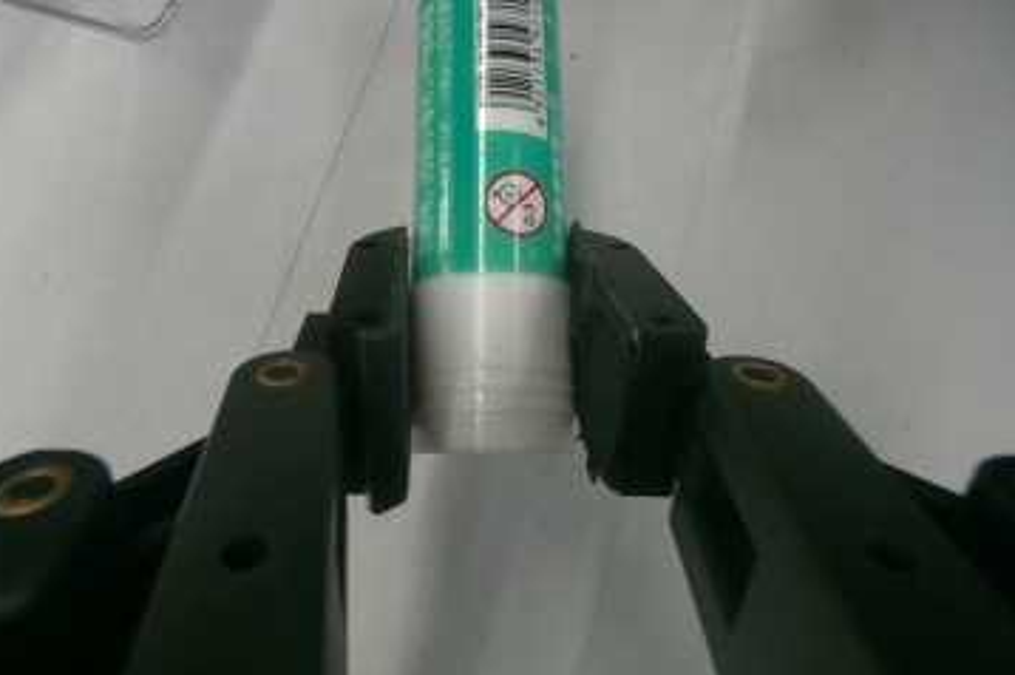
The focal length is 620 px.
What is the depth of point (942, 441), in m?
0.137
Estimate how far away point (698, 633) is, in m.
0.130
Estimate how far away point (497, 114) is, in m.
0.085
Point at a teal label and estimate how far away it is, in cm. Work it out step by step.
Pixel: (489, 106)
Edge pixels: (418, 140), (559, 140)
Size in pixels = 559 - 418 = 141 px
Actual size ~ 2.0 cm
Distance from the camera = focal length * actual size / size in pixels = 620 * 2.0 / 141 = 8.8 cm
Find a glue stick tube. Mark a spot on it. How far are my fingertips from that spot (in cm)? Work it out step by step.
Where the fingertips would meet: at (472, 314), depth ~ 10.8 cm
Glue stick tube: at (489, 265), depth ~ 8.2 cm
Forward = object depth - fingertip depth = 8.2 - 10.8 = -2.6 cm
Right of the fingertips ~ 0.1 cm
Down from the fingertips ~ -0.5 cm
Distance = sqrt(forward**2 + right**2 + down**2) = sqrt((-2.6)**2 + 0.1**2 + (-0.5)**2) = 2.6 cm
